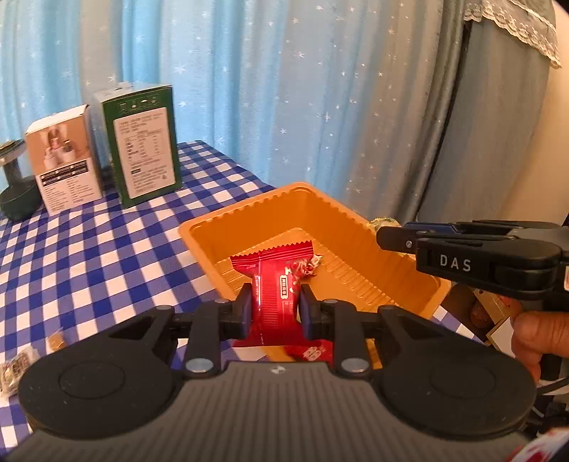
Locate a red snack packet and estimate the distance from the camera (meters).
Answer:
(276, 284), 0.137 meters

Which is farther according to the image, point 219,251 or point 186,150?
point 186,150

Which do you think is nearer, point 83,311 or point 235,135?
point 83,311

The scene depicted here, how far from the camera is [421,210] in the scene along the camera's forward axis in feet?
3.73

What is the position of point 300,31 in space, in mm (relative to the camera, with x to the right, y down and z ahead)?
(69, -579, 639)

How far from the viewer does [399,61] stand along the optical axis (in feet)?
2.69

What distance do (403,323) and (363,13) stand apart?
0.99 metres

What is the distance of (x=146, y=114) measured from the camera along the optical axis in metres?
0.37

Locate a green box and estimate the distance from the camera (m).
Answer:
(144,149), 0.403 m

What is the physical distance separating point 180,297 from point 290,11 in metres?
0.79

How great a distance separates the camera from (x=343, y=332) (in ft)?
0.25

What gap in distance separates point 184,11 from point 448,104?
1037 mm

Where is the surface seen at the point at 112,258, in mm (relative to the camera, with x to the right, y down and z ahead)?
(-241, 50, 333)

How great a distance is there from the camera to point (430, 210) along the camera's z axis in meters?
1.08

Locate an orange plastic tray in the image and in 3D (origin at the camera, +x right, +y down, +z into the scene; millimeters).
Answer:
(249,213), at (-38, -15, 362)

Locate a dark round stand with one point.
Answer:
[18, 188]

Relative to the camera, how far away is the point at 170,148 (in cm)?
43.5

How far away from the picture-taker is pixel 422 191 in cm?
111.5

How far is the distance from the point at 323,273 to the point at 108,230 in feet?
1.15

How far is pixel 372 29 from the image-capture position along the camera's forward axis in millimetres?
714

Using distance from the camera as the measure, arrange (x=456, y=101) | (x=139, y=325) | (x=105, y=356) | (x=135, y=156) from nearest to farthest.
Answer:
(x=105, y=356)
(x=139, y=325)
(x=135, y=156)
(x=456, y=101)
